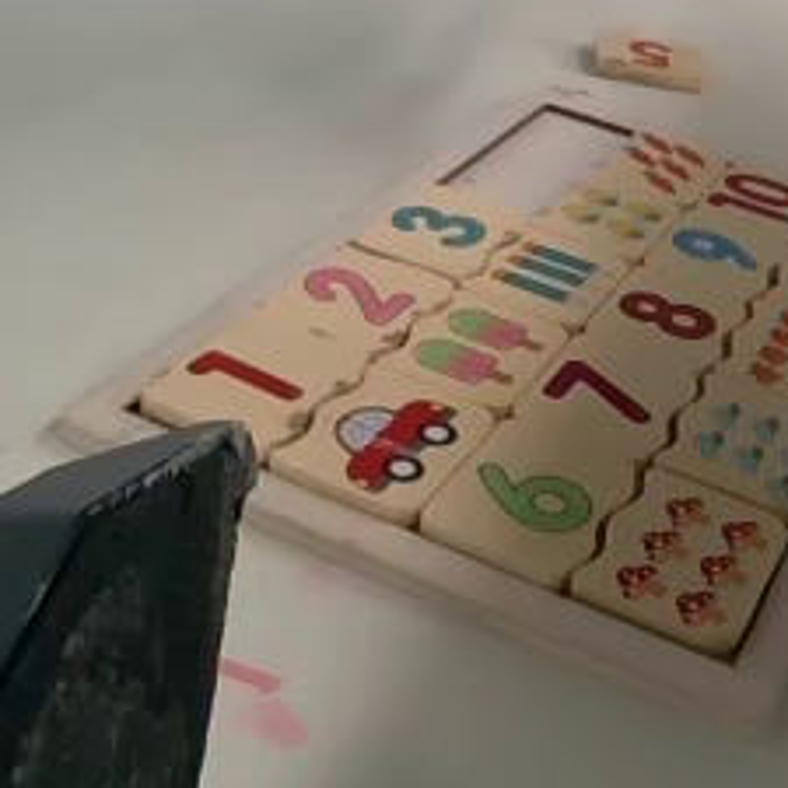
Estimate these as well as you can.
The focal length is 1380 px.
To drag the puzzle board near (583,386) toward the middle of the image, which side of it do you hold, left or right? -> left
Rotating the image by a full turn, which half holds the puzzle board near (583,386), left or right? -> right
